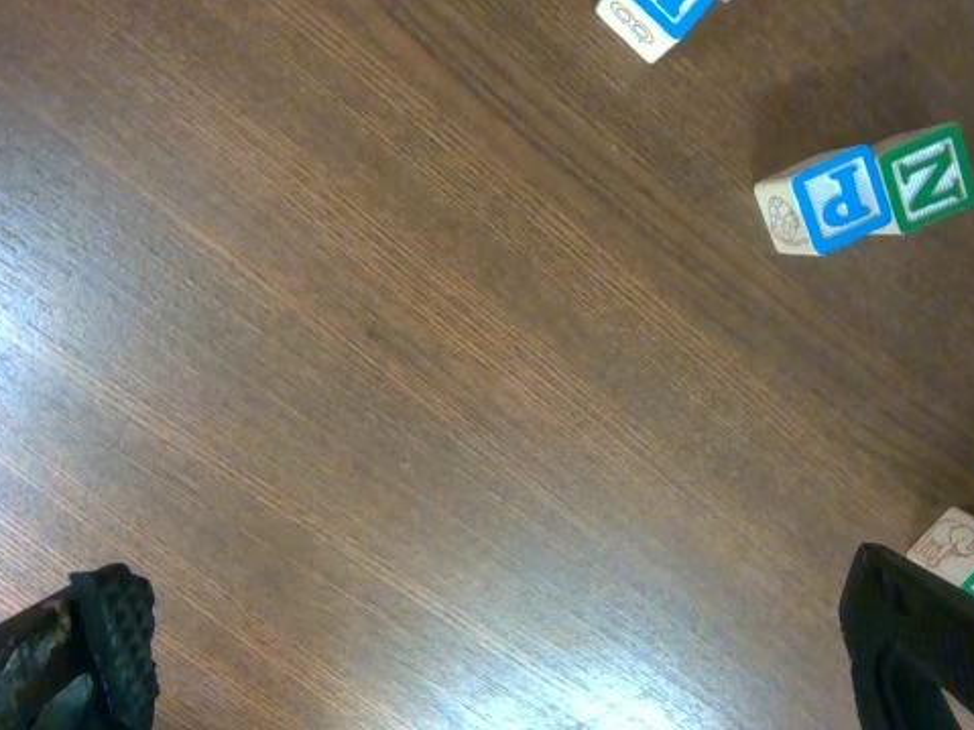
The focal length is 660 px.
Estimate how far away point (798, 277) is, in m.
0.265
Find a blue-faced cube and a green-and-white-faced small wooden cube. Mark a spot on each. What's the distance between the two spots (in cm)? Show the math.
Blue-faced cube: pixel (822, 200), depth ≈ 22.9 cm
Green-and-white-faced small wooden cube: pixel (926, 167), depth ≈ 22.7 cm
Difference in the image plane ≈ 3.7 cm
Depth difference = 22.9 - 22.7 = 0.2 cm
Straight-line distance = sqrt(difference in the image plane^2 + depth difference^2) = sqrt(3.7^2 + 0.2^2) = 3.7 cm
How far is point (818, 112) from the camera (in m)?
0.254
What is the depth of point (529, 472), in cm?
27.7
